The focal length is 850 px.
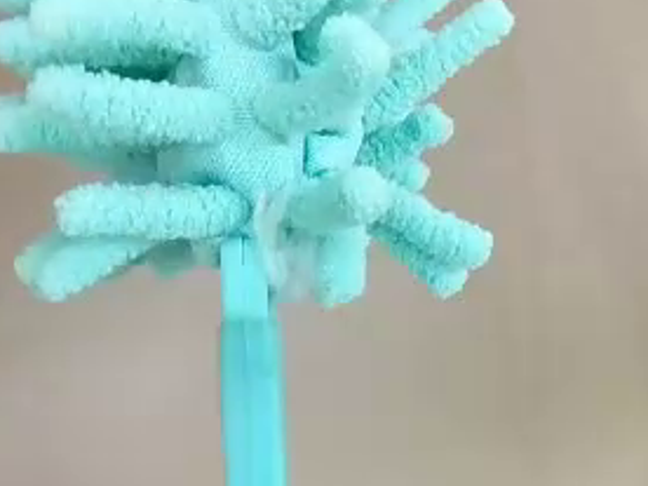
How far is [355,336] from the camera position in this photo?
0.43m

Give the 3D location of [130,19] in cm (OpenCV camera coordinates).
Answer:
(-2.5, -2.9, 10.7)

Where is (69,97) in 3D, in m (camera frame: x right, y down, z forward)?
(-0.033, -0.019, 0.107)

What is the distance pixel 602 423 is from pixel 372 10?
1.516 ft

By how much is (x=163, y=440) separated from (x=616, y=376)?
314 millimetres

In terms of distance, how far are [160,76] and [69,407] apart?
0.26m

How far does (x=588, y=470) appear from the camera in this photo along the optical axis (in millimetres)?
513

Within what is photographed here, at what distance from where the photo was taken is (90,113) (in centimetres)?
10.8

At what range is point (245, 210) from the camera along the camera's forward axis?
0.12 meters

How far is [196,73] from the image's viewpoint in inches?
4.48

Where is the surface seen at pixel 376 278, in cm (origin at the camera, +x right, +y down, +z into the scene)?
(2.7, 1.8, 43.8)

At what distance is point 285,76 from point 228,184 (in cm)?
1.7

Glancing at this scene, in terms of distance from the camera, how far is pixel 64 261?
12.2 cm

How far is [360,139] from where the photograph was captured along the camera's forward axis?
129 mm

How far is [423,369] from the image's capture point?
44.8 centimetres

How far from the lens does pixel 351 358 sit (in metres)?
0.42

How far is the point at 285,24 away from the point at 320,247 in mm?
34
